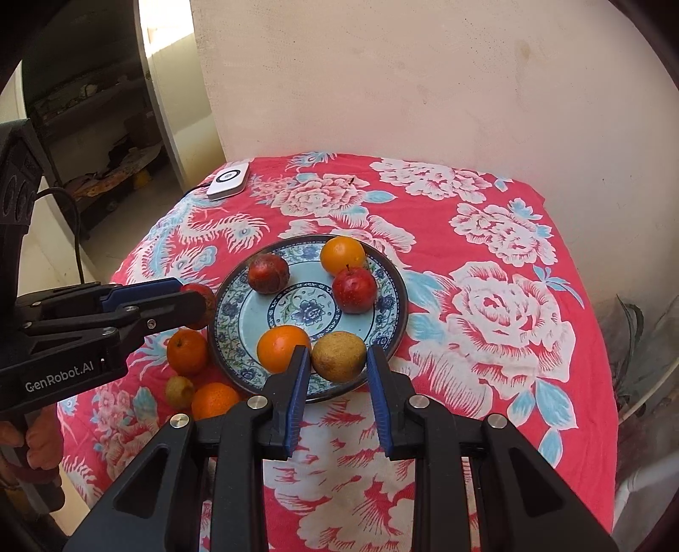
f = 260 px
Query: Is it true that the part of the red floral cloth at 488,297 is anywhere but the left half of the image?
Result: Yes
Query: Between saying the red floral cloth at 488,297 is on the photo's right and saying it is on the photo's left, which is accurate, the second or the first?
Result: The first
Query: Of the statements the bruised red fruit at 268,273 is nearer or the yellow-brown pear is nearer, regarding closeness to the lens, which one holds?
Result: The yellow-brown pear is nearer
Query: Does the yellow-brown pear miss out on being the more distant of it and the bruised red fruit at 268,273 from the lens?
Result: Yes
